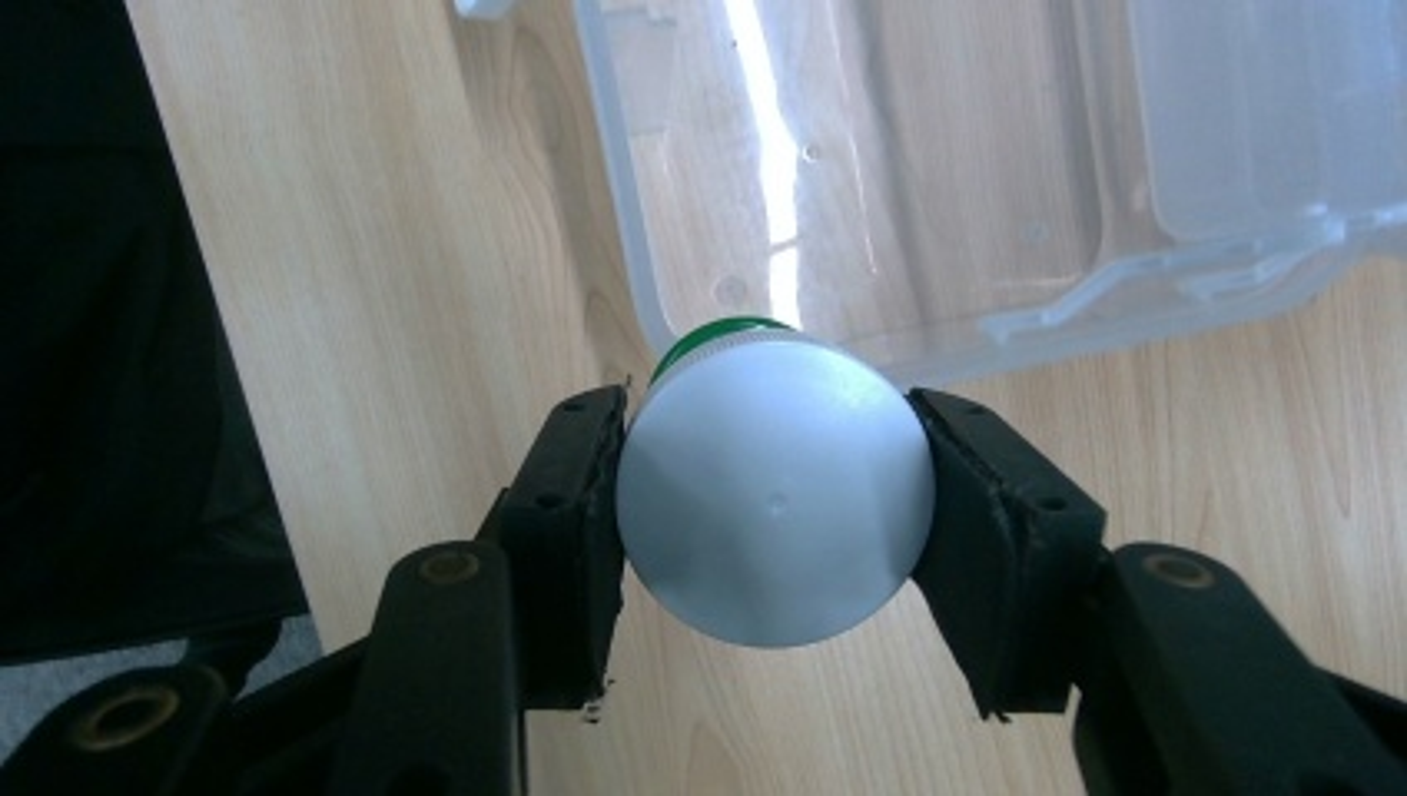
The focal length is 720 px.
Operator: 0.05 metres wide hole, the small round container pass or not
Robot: yes
